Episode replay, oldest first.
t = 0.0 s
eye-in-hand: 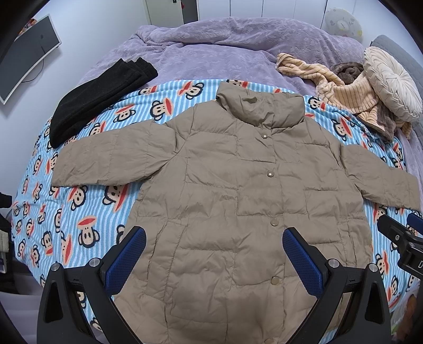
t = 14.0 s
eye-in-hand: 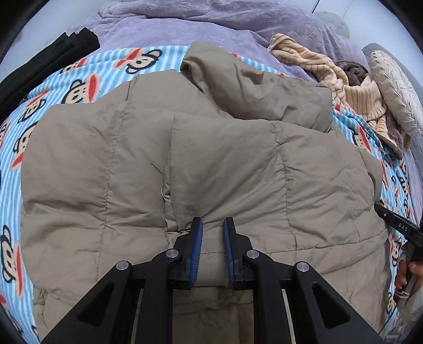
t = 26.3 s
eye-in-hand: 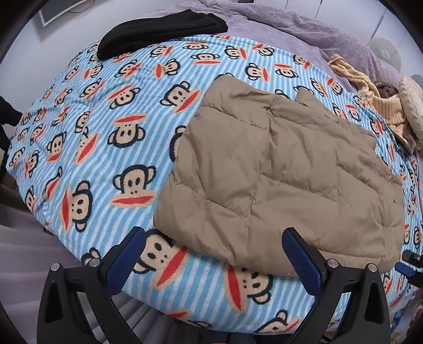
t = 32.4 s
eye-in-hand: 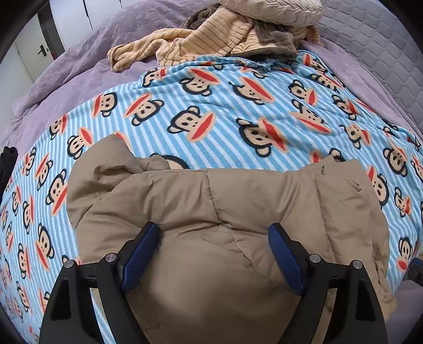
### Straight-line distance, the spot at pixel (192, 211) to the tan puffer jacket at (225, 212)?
2.3 cm

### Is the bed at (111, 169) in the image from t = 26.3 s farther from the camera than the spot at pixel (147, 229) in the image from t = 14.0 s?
yep

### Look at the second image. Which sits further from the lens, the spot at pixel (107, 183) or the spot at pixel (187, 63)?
the spot at pixel (187, 63)

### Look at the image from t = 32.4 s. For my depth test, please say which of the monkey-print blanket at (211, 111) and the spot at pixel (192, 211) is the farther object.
the monkey-print blanket at (211, 111)

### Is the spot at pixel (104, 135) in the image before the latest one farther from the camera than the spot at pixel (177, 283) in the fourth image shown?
yep

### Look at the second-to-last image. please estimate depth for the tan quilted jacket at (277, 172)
19.6 cm

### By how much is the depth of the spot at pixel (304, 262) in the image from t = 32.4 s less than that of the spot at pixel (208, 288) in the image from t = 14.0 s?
2.7 cm

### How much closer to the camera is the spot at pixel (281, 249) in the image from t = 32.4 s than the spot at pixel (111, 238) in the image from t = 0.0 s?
19.6 cm

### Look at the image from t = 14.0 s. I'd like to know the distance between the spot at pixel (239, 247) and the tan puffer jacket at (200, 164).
6.0 cm

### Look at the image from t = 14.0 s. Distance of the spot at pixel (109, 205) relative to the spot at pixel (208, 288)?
8.9 cm

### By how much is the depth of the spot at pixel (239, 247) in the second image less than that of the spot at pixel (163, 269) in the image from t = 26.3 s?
9.7 cm

